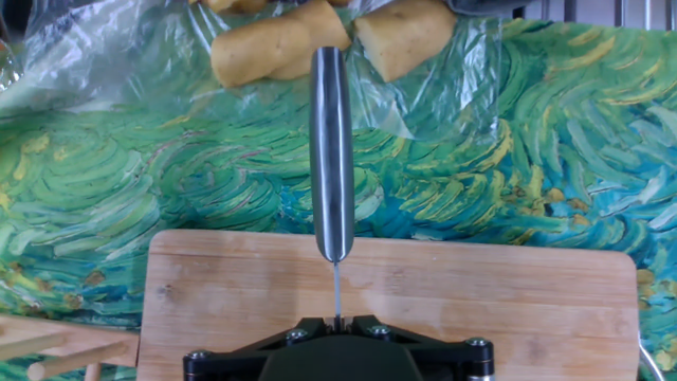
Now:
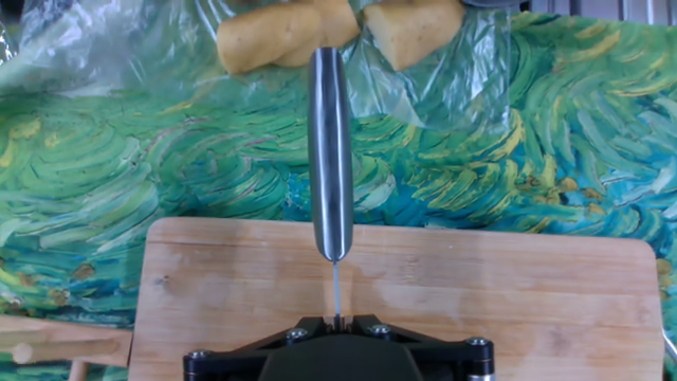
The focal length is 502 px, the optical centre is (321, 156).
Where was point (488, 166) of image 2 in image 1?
[475, 177]
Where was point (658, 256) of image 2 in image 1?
[640, 267]
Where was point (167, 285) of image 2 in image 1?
[169, 293]
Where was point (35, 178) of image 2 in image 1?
[47, 190]
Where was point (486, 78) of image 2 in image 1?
[475, 89]
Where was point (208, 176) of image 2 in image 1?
[206, 188]
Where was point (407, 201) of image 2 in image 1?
[395, 213]
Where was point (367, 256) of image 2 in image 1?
[355, 267]
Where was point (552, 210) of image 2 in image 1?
[537, 221]
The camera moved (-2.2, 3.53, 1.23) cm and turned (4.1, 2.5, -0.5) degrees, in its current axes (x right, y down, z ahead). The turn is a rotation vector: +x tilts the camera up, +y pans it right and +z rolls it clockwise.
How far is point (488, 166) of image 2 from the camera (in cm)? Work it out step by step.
Match in image 1: (475, 177)
Lens distortion: small
With the camera's turn undone = (475, 177) rotated by (-4.1, -2.5, 0.5) degrees = (452, 214)
Parallax in y = 214 - 166 = 48 px
Pixels from centre = 214 - 156 = 58 px
Depth = (focal length * move down - pixels from centre * move ahead) / parallax = (502 * 3.53 - 58 * 1.23) / 48 = (1772.06 - 71.34) / 48 = 1700.72 / 48 = 35.4 cm
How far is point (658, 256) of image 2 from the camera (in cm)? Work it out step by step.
Match in image 1: (640, 267)
Lens distortion: too large to triangulate
Depth by eye: about 33.4 cm
